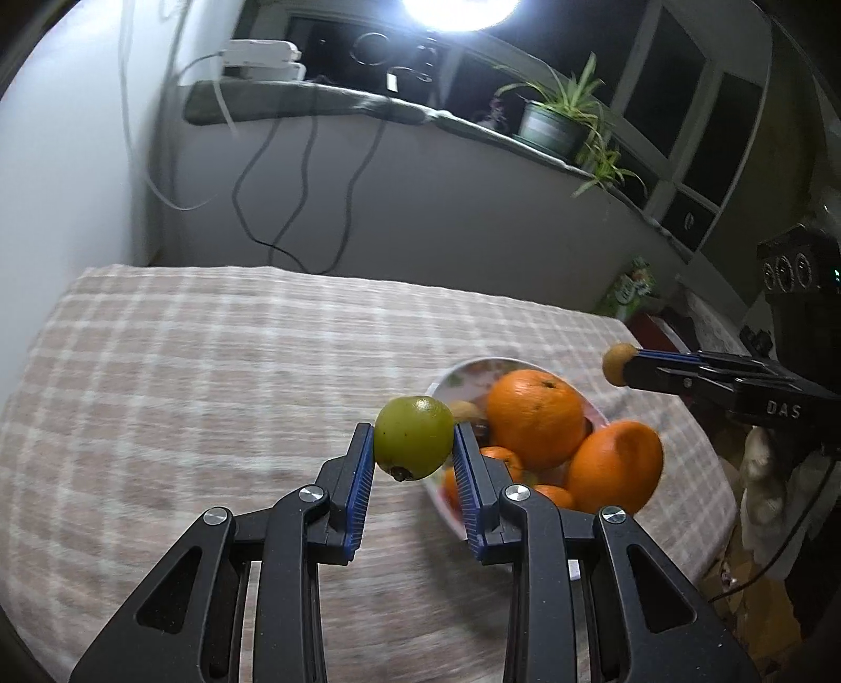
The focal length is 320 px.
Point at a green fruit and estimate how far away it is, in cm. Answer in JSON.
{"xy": [413, 437], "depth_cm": 11.0}
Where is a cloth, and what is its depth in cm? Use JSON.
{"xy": [200, 368], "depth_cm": 20.0}
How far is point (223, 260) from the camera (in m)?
0.523
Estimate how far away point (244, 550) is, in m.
0.063
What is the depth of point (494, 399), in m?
0.210
